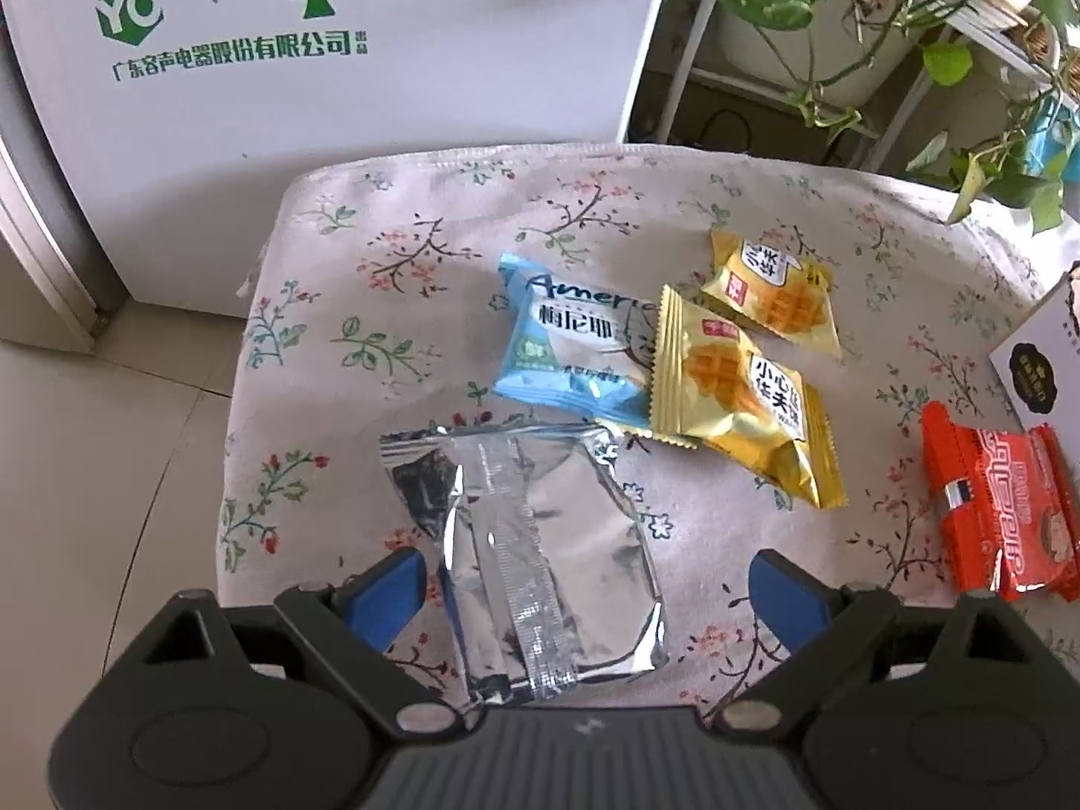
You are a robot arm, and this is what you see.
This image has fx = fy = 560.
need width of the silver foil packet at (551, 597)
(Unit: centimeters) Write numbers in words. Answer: six centimetres
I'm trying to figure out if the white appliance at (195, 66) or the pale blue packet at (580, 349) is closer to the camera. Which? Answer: the pale blue packet
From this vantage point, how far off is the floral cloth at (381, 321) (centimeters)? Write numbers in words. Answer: twenty-one centimetres
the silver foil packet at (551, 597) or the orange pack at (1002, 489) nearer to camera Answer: the silver foil packet
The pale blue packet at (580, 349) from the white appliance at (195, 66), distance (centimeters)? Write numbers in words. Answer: thirty-three centimetres
